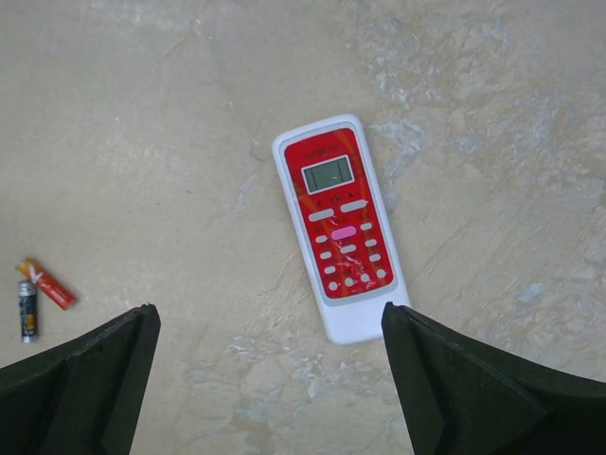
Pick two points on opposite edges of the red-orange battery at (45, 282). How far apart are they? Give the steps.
Actual span ≈ 4.3 cm
Edge pixels: (22, 261), (70, 305)
Span in the image = √((70 - 22)² + (305 - 261)²) = 65 px
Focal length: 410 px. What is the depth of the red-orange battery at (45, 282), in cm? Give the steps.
Distance from the camera = focal length · actual span / span in the image = 410 · 4.3 / 65 = 27.1 cm
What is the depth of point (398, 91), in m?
0.24
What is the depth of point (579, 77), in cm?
23.4
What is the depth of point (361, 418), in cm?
27.2
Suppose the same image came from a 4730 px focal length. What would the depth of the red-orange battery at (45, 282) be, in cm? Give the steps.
Distance from the camera = focal length · actual span / span in the image = 4730 · 4.3 / 65 = 312.9 cm
